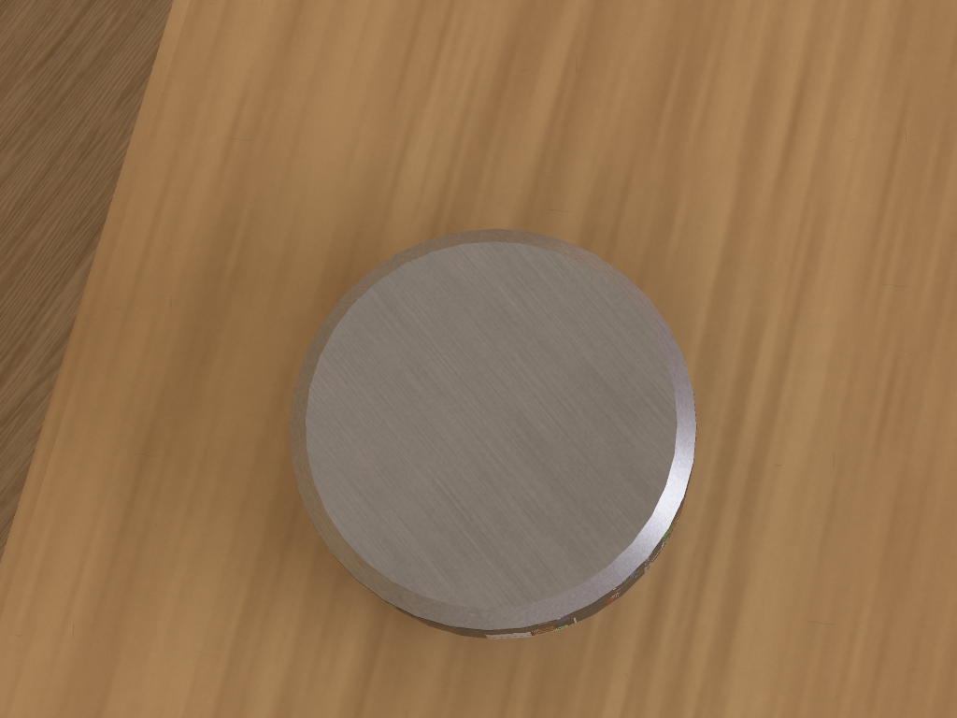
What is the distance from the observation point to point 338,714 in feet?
1.330

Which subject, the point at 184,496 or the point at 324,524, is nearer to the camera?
the point at 324,524

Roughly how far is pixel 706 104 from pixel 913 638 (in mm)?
130

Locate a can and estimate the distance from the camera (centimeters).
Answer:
[494, 433], 38.1 centimeters

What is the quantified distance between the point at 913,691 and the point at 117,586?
0.177 metres

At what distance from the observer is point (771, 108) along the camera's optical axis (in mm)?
428

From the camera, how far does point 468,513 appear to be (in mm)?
377

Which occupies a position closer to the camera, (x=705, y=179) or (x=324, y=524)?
(x=324, y=524)

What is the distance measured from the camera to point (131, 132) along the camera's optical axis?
202.6 centimetres

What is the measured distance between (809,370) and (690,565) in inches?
2.02

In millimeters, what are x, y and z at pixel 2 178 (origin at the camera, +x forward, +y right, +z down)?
(2027, -522, -198)

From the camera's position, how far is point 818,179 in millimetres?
423

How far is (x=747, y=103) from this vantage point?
1.406 feet

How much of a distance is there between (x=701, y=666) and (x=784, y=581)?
26 mm

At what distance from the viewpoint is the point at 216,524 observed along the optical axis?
417mm

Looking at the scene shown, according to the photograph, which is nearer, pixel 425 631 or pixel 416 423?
pixel 416 423

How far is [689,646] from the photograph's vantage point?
403mm

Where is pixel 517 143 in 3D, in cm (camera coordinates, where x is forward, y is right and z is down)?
(43.1, 0.9, -5.0)
